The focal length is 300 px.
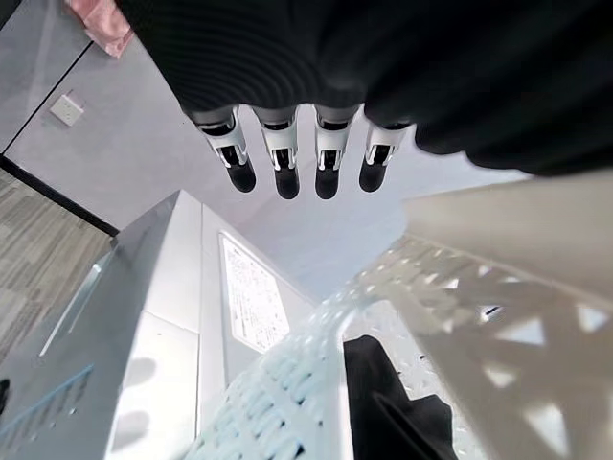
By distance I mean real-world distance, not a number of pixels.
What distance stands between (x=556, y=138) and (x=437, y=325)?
1.77 inches

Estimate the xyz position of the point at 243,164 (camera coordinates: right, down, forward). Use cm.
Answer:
(-3.6, -4.4, 15.8)

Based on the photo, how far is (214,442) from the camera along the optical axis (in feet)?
0.25

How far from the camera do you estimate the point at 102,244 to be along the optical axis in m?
1.15

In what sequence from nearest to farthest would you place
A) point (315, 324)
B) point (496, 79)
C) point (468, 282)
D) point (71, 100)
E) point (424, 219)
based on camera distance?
point (496, 79), point (468, 282), point (315, 324), point (424, 219), point (71, 100)

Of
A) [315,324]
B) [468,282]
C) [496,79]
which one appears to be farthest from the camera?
[315,324]

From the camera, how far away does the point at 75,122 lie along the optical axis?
102.9 cm

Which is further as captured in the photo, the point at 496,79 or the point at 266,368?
the point at 266,368

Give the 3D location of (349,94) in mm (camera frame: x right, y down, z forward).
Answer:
(8, -33, 64)

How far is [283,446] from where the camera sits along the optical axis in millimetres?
68

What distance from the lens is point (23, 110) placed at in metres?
0.97

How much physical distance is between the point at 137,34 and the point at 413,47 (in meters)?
0.05

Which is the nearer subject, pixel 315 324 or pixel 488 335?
pixel 488 335

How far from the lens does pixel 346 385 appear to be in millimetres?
62

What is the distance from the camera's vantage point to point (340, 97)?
6.6cm

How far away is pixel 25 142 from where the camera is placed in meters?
1.02

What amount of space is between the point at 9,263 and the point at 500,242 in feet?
3.80

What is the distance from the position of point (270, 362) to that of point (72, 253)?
4.028 feet

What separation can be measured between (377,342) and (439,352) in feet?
0.06

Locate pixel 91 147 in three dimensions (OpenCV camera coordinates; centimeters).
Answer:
(-80.1, -36.5, 108.6)

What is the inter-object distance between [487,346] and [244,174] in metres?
0.14

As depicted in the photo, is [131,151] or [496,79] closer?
[496,79]

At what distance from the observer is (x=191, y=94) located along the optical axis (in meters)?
0.07
